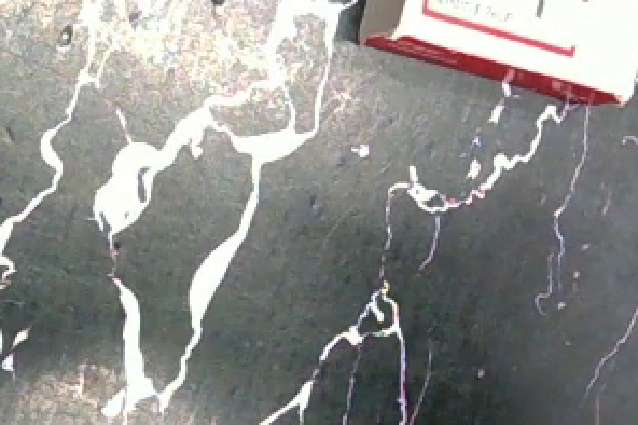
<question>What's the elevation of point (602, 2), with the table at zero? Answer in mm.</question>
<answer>16 mm</answer>
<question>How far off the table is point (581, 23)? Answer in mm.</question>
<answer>16 mm</answer>
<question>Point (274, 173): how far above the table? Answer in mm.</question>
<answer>0 mm</answer>
